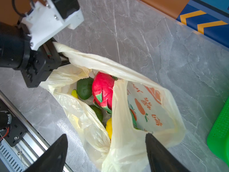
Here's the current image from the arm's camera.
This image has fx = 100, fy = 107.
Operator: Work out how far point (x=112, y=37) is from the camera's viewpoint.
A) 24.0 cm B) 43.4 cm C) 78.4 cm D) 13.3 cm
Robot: B
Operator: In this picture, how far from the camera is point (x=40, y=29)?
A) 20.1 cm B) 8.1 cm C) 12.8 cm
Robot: C
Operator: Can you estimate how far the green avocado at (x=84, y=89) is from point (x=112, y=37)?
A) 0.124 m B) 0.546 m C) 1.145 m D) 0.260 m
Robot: D
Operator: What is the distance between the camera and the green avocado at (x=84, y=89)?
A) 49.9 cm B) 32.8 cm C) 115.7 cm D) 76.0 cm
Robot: B
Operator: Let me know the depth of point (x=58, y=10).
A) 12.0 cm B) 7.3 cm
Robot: A
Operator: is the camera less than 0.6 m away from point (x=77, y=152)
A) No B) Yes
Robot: B
